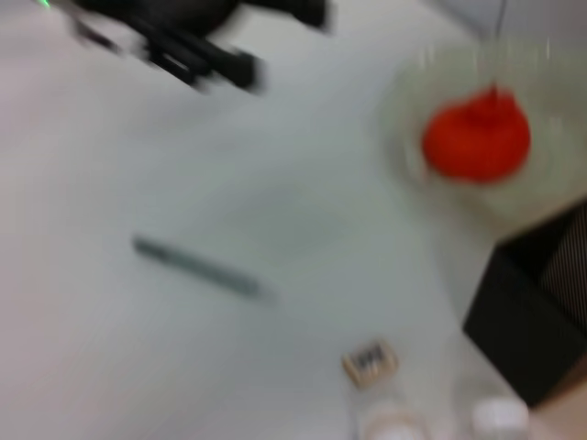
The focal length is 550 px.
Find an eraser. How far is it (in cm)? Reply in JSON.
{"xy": [371, 362], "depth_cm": 38.1}
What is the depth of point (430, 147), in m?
0.478
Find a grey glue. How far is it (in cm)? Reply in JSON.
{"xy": [197, 269], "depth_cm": 45.3}
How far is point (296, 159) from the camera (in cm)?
53.3
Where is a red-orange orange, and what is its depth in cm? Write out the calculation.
Position in the image: (477, 137)
Edges: (428, 163), (527, 119)
Size in the image = sqrt((527 - 428)^2 + (163 - 119)^2) = 108 px
Real size ≈ 8.8 cm
Distance from the camera = focal length * real size / size in the image = 550 * 8.8 / 108 = 44.8 cm
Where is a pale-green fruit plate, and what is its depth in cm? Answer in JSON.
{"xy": [555, 179], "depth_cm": 48.6}
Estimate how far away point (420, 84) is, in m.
0.518
